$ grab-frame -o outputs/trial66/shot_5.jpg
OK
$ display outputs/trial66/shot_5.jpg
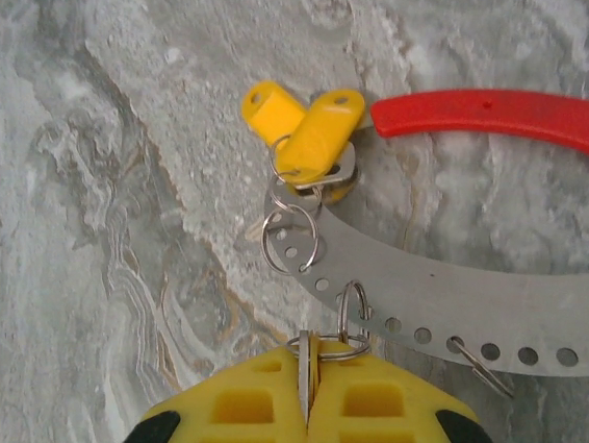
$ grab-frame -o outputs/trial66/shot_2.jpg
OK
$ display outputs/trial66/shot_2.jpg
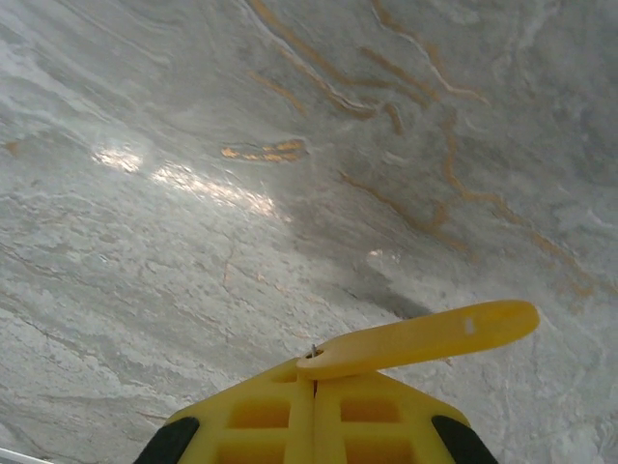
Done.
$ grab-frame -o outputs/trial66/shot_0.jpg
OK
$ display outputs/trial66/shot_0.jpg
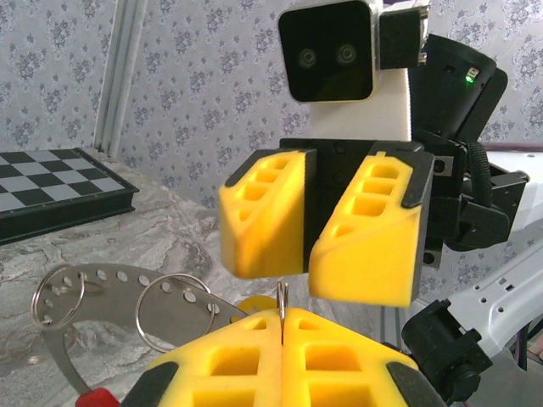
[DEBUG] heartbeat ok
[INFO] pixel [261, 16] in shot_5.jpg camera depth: 0.20 meters
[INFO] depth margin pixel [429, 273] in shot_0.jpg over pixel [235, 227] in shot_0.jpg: 0.59 meters
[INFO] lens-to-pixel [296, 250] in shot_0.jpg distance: 0.15 meters
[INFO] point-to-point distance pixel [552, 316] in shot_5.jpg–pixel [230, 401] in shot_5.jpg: 0.09 meters
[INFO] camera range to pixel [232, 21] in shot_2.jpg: 0.09 meters
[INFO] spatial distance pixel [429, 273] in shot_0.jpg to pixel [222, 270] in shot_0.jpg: 0.44 meters
